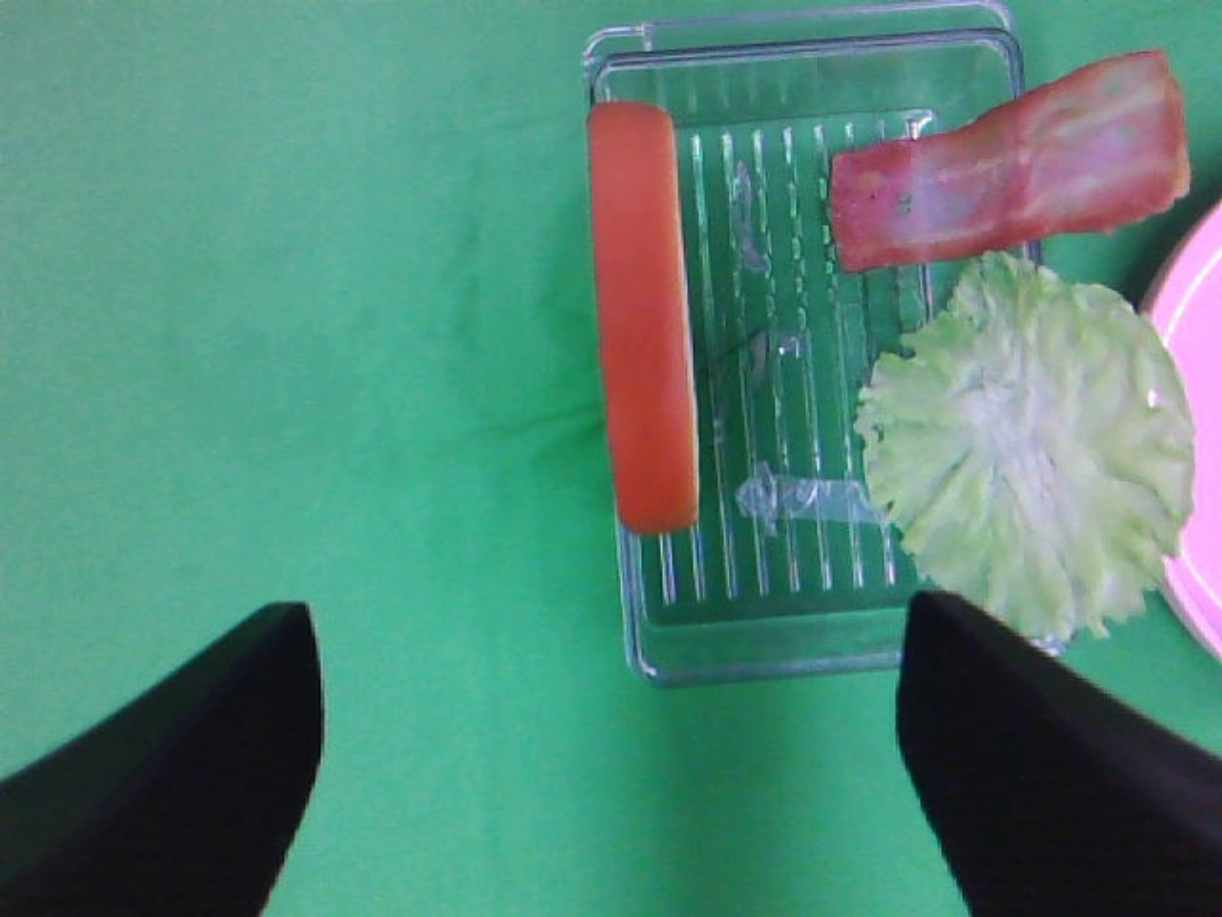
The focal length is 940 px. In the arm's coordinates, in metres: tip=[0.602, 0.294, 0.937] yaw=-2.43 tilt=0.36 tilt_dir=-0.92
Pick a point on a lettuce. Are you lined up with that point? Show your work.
Lettuce: at (1033, 449)
Going straight down, the gripper lands at: (581, 504)
Offset right in the picture ~ 0.137 m
Offset up in the picture ~ 0.022 m
Picture right, in the arm's axes = (cos(yaw), sin(yaw)) = (cos(-2.43), sin(-2.43)) = (-0.757, -0.653)
Picture up, in the arm's axes = (-sin(yaw), cos(yaw)) = (0.653, -0.757)
Move = offset right * picture right + offset up * picture up = 0.137 * (-0.757, -0.653) + 0.022 * (0.653, -0.757) = (-0.089, -0.106) m
Target = tip + move = (0.602, 0.294) + (-0.089, -0.106) = (0.513, 0.188) m
Length of the move = sqrt((-0.089)**2 + (-0.106)**2) = 0.138 m
Lined up (within 0.02 m)? 0.138 >= 0.02, so no
